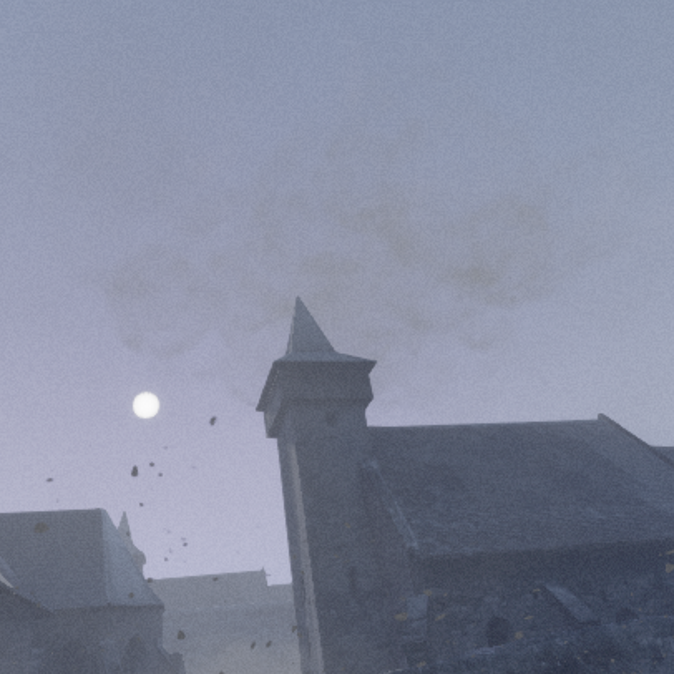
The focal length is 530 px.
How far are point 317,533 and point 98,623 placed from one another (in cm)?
1006

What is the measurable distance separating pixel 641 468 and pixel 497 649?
14.1 metres

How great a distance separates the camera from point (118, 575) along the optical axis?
21787 millimetres

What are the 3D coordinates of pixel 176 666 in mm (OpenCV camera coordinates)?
(-6668, 13696, 20636)

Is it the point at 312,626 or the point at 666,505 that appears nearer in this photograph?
the point at 312,626

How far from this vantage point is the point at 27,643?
53.6 ft

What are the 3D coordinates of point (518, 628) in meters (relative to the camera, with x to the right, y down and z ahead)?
(5.26, 8.71, 16.06)

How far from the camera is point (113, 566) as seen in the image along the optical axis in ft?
72.2

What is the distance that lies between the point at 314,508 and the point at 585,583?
8841 millimetres

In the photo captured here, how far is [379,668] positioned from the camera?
16465 mm

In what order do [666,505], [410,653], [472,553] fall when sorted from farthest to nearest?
[666,505] > [472,553] > [410,653]

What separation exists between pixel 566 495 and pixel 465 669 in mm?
10830

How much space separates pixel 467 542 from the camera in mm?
17026

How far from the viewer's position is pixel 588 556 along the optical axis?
59.0 feet

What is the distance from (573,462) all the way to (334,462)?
10100mm

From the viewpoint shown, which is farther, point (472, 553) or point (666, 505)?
point (666, 505)

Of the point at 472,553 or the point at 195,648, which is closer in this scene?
the point at 472,553

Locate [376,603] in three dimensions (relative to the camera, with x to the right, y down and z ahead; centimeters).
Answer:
(120, 897, 1756)

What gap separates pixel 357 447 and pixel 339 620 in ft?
20.3

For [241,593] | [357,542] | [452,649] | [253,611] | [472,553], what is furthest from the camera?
[241,593]

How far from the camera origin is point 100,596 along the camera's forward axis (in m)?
20.2

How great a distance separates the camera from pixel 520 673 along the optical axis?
37.8 ft

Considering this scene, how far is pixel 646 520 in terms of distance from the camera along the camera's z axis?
64.7 feet
